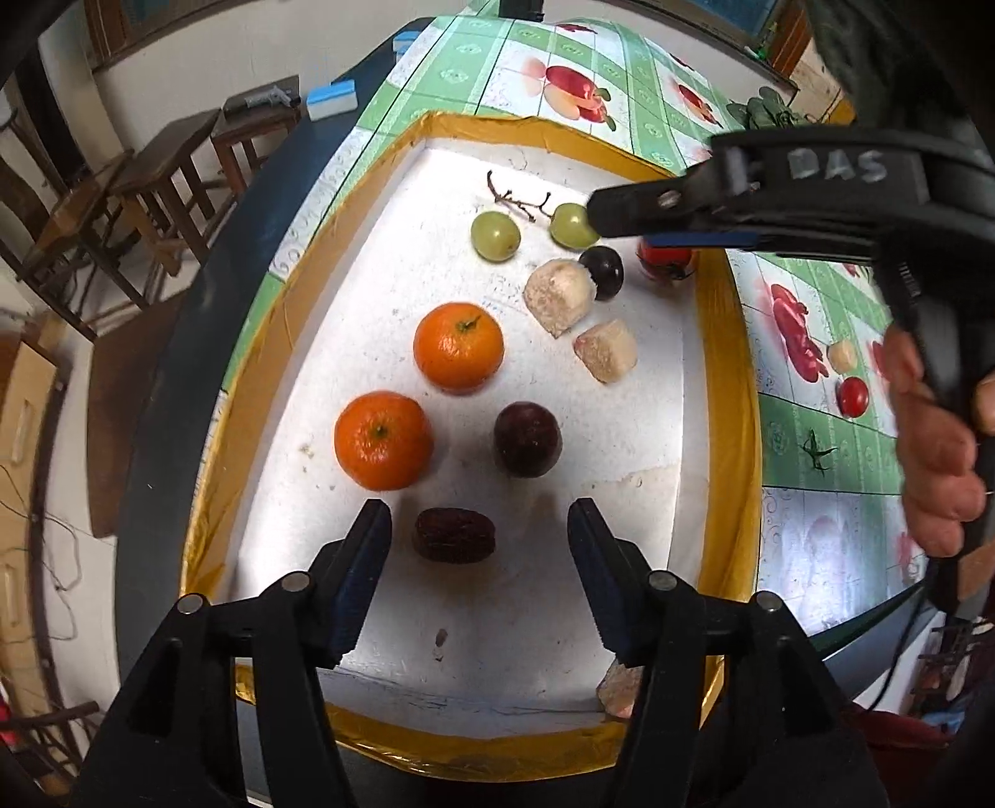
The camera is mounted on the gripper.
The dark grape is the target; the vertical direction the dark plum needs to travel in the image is up.
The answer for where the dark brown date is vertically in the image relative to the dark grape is down.
